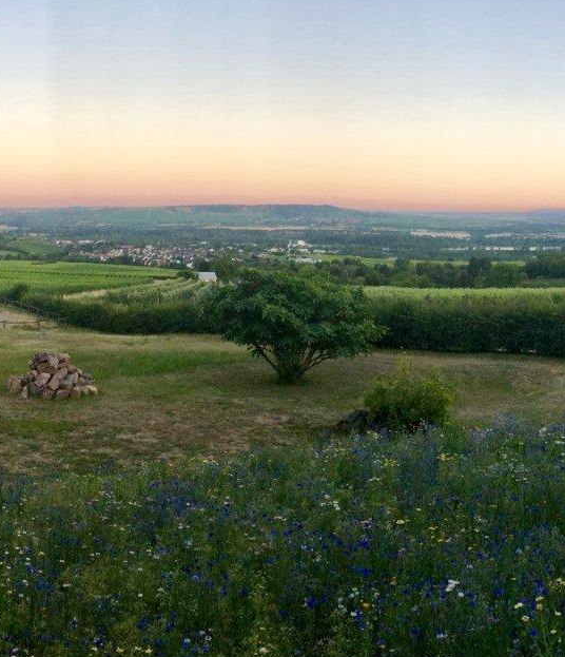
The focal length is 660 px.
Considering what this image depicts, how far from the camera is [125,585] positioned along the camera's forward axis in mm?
5076

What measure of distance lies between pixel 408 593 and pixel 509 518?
5.76ft

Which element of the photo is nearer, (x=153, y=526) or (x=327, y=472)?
(x=153, y=526)

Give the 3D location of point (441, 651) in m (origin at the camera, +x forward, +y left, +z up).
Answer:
(4.00, -0.97, -1.97)

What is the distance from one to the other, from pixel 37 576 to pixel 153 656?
5.26 ft

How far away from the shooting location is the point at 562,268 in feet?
246

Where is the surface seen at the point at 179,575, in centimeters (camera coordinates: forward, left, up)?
(512, 80, -193)

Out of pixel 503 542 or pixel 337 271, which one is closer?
pixel 503 542

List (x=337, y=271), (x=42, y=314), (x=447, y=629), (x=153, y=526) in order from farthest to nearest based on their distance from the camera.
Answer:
(x=337, y=271)
(x=42, y=314)
(x=153, y=526)
(x=447, y=629)

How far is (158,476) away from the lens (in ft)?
28.8

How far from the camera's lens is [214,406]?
19.2m

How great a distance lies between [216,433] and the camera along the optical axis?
16.2m

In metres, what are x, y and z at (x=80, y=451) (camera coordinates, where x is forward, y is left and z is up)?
(14.44, 4.45, -2.72)

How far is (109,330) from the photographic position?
133ft

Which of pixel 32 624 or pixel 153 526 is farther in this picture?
pixel 153 526

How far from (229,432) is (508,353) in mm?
17382

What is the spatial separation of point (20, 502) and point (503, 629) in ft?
19.4

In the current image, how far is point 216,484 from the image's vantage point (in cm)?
802

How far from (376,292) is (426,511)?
3836 cm

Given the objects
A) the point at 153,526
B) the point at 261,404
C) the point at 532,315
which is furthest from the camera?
the point at 532,315

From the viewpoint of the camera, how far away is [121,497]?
7.64 m

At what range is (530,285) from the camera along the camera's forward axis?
68150 millimetres

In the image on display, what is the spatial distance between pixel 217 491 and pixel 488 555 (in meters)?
3.37
